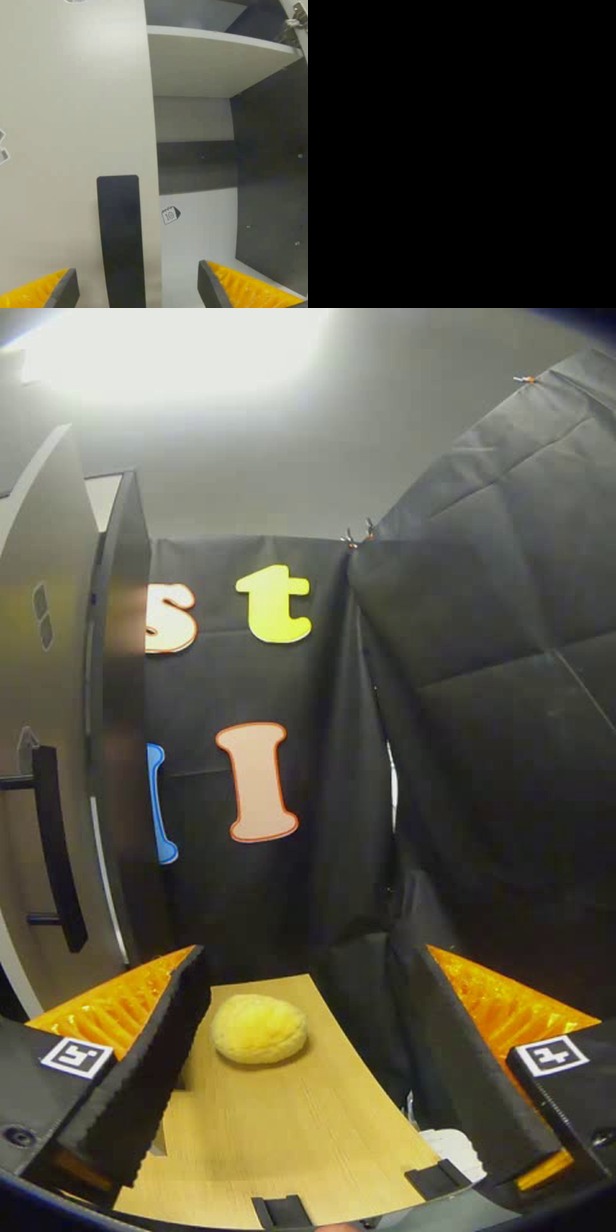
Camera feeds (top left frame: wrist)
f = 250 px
Question: Which is further into the scene, the spot at pixel (155, 189) or the spot at pixel (245, 134)?
Answer: the spot at pixel (245, 134)

Question: Where along the depth axis is the spot at pixel (71, 283), counting from the camera? Roughly is fine.
Answer: 123 mm

Question: From the camera, how far is the spot at pixel (37, 161)? Roughly is fine.
Answer: 178 mm

Question: Estimate the real-world distance between the spot at pixel (245, 134) and the spot at pixel (145, 197). Roughly is fine.
Answer: 381 mm

Question: Work out whether the spot at pixel (278, 221) or the spot at pixel (145, 197) is the more distant one.
Answer: the spot at pixel (278, 221)

Question: What's the range from the camera to the spot at pixel (242, 155)? Roughly is fine.
Answer: 516 mm

Question: I need the actual distance from the spot at pixel (278, 221) to the spot at pixel (37, 161), not the on-screen one. Roughly is fine.
Answer: 412 mm

